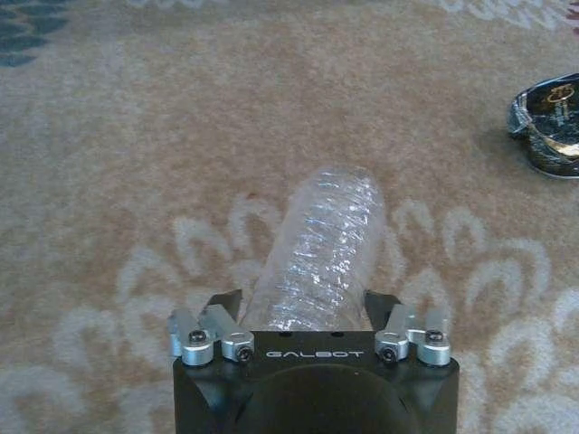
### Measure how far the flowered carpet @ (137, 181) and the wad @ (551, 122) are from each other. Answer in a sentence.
The 3D distance between the flowered carpet @ (137, 181) and the wad @ (551, 122) comes to 354 millimetres.

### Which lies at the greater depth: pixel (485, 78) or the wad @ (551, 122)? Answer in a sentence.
Of pixel (485, 78) and the wad @ (551, 122), the one sitting further away is pixel (485, 78).

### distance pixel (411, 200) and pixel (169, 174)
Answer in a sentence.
A string stretched from pixel (411, 200) to pixel (169, 174) would measure 196 millimetres.

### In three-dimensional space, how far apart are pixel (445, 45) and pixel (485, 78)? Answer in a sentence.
Taking depth into account, pixel (445, 45) and pixel (485, 78) are 67 millimetres apart.

